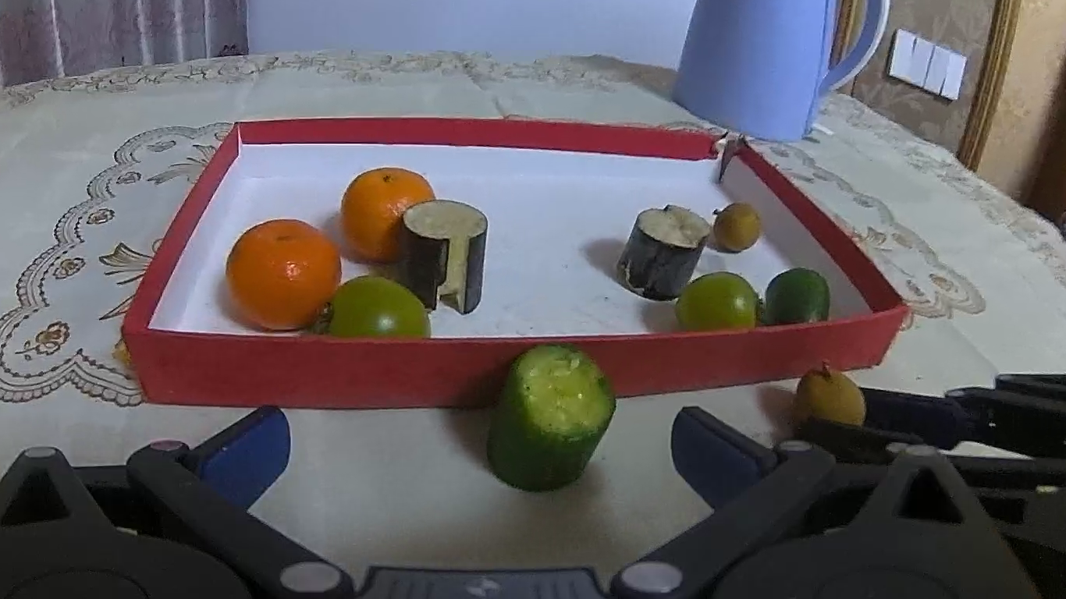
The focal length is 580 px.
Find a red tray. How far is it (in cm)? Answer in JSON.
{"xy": [548, 182], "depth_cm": 34.1}
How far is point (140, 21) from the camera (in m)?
0.917
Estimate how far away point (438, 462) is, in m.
0.172
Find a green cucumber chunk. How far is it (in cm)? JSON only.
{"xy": [557, 403], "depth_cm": 15.8}
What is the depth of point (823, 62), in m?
0.476
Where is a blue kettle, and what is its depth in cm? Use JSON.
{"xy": [756, 54], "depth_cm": 47.4}
